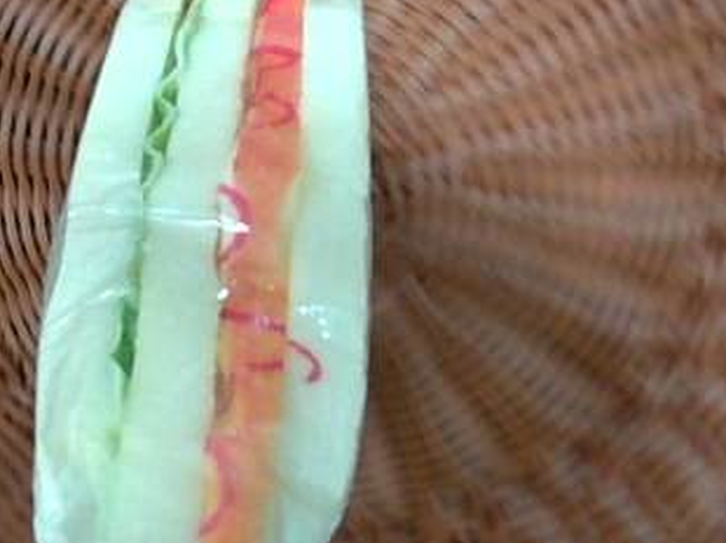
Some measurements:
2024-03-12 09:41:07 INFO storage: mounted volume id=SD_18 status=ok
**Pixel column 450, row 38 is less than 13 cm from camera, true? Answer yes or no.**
No.

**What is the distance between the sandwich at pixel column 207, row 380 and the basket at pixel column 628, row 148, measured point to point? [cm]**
15.0 cm or so.

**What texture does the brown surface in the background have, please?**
A woven wicker texture

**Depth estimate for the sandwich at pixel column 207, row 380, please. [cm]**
That's 13.8 cm.

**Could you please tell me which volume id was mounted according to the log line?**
The mounted volume id is SD_18.

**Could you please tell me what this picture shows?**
A sandwich with white bread and green and orange-red fillings, in clear plastic wrap, lies on a brown woven wicker surface.

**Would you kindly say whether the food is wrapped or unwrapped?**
Wrapped in clear plastic

